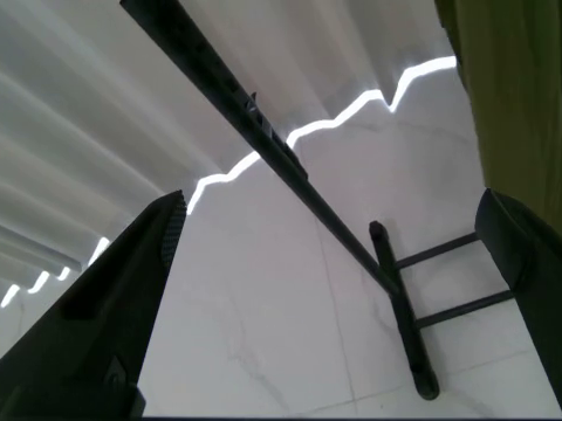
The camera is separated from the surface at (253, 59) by 107.2 cm.
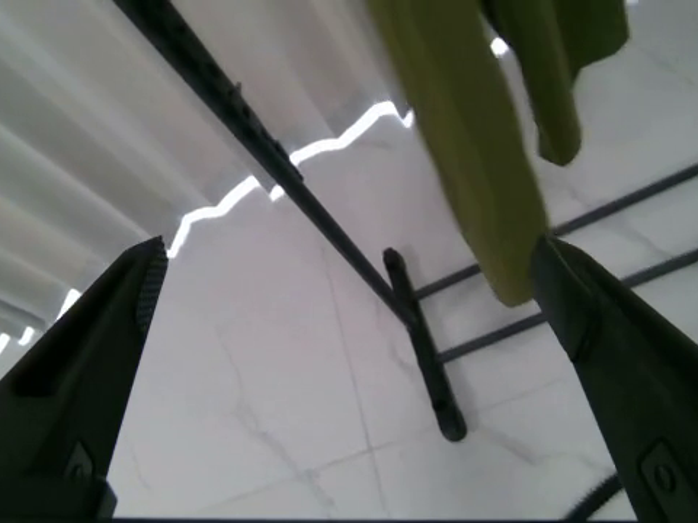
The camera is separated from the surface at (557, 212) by 93.2 cm.
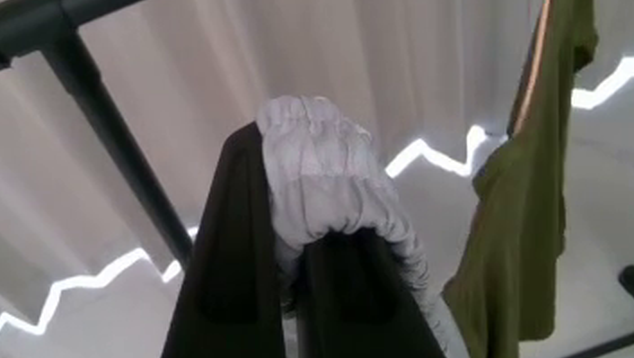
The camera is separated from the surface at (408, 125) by 149.4 cm.
